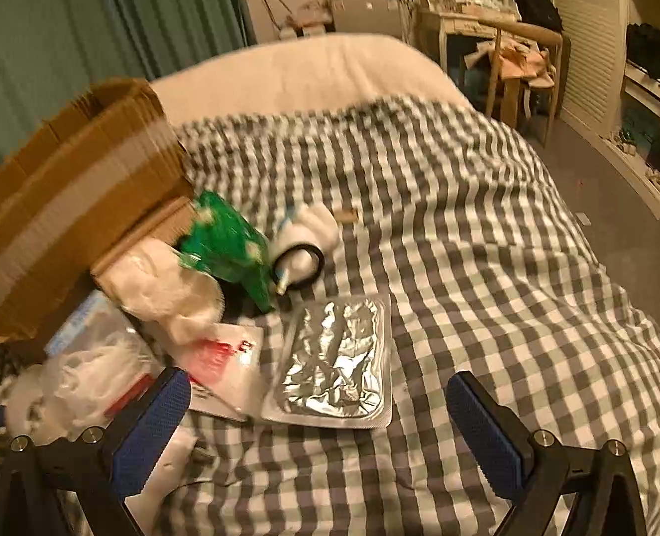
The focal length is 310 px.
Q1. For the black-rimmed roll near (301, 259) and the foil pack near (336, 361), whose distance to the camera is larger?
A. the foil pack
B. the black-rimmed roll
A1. B

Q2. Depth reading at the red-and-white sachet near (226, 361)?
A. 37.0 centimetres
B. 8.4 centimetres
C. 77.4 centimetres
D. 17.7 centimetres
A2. D

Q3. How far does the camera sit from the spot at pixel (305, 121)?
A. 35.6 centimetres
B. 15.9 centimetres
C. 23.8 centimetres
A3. A

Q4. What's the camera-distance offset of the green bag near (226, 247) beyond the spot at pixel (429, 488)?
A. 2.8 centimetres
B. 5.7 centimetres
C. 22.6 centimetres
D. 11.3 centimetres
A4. B

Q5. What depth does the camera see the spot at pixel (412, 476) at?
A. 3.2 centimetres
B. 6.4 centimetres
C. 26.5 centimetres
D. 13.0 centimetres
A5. D

